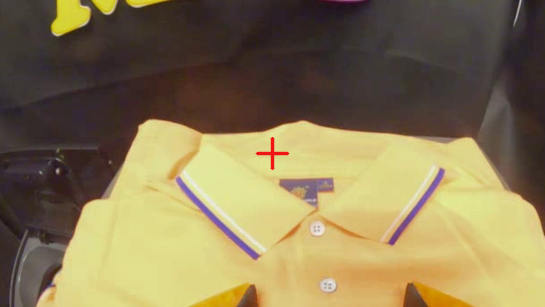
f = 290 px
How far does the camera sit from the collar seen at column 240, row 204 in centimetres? 17.1 cm.
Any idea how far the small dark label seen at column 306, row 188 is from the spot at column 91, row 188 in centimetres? 31.0 cm.
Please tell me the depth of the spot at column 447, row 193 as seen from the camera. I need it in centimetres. 16.0 cm.
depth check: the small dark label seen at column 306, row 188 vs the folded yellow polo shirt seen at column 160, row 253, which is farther The small dark label.
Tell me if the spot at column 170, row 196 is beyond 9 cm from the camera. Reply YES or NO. YES.
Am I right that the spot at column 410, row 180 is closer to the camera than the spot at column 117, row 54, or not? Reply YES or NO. YES.
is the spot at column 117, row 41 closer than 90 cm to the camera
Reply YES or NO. YES.
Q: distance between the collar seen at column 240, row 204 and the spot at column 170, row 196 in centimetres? 5.2 cm.
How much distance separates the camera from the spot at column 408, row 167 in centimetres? 15.9 cm.
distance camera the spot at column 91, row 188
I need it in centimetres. 32.8 cm.
